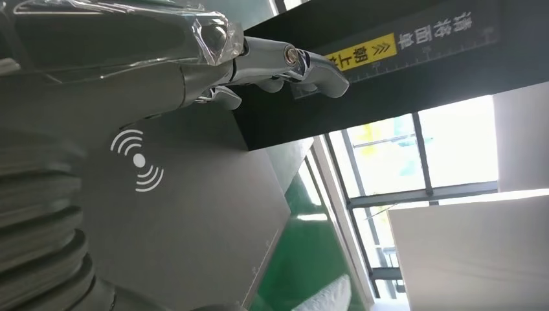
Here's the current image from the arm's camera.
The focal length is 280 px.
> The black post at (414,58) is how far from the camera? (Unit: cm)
28.3 centimetres.
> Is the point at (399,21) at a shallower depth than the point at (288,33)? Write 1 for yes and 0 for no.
1
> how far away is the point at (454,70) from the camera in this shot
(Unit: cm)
27.4 centimetres.
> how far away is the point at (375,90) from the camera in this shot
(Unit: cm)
31.0 centimetres.
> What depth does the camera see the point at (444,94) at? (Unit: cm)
28.6 centimetres.
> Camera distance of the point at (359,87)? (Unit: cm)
31.5 centimetres.
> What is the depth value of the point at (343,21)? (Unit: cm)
29.3 centimetres.
